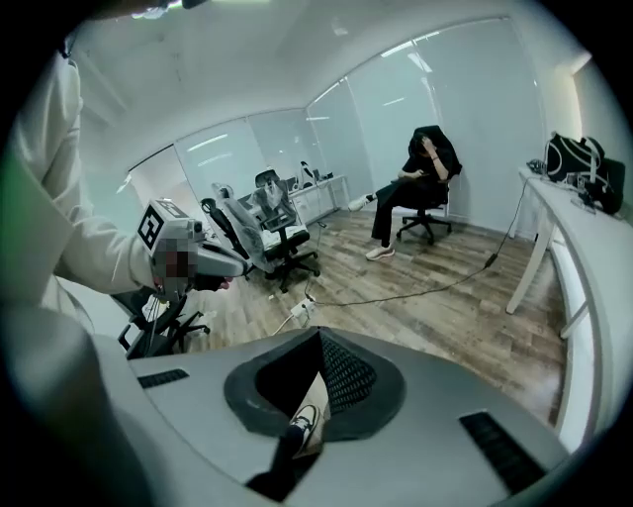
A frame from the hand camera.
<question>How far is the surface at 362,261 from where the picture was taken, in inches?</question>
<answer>roughly 58.2 in</answer>
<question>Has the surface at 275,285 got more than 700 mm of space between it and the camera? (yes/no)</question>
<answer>yes</answer>
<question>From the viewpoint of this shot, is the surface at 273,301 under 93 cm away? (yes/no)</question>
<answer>no</answer>
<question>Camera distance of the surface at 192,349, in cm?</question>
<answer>roughly 103.1 cm</answer>
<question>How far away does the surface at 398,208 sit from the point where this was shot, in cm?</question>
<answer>roughly 220.3 cm</answer>
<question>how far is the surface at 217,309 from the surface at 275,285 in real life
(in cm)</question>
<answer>roughly 75.3 cm</answer>
